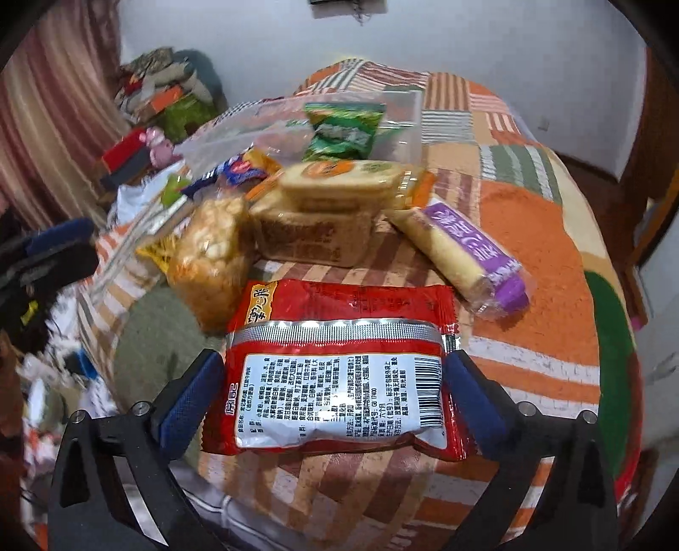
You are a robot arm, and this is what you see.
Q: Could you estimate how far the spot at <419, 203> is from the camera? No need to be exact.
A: ~0.12 m
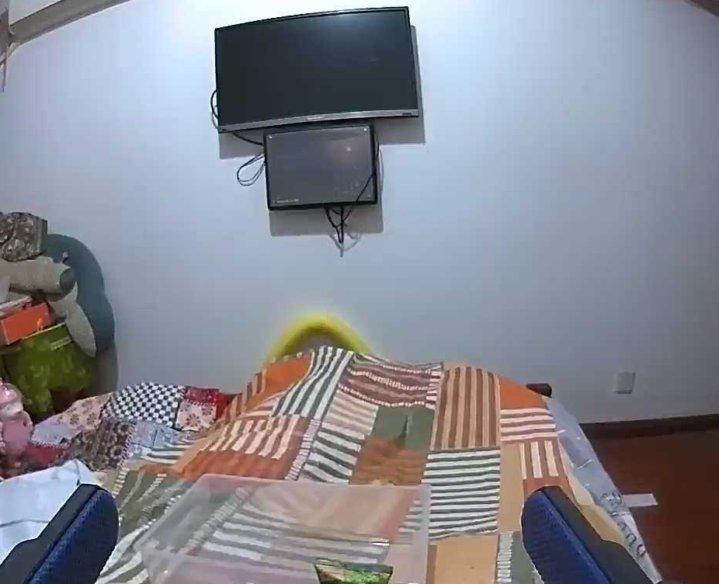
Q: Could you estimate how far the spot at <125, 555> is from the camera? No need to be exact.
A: ~0.43 m
